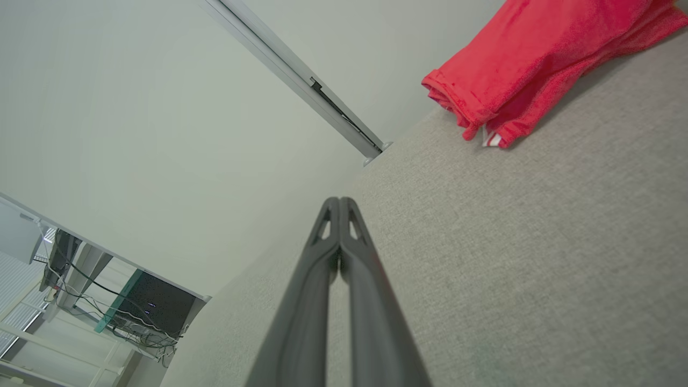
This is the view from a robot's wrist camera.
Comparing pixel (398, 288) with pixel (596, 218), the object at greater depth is pixel (398, 288).
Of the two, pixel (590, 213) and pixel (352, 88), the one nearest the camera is pixel (590, 213).
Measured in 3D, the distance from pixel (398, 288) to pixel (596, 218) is 14.5 centimetres.
